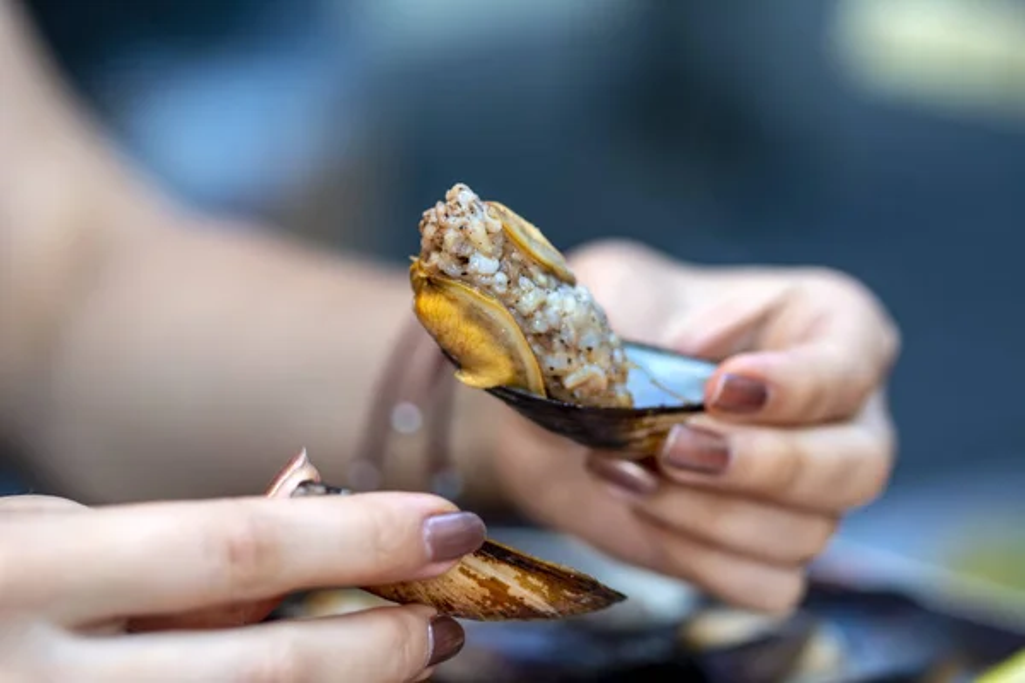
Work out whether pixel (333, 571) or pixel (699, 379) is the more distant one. It's pixel (699, 379).
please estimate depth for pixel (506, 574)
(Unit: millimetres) About 273 mm from the camera.
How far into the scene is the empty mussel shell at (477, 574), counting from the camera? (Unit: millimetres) Somewhere near 270 mm.
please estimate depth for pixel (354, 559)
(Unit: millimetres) 252 mm, roughly.
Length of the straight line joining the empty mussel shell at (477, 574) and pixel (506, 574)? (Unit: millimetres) Roughly 6 mm.
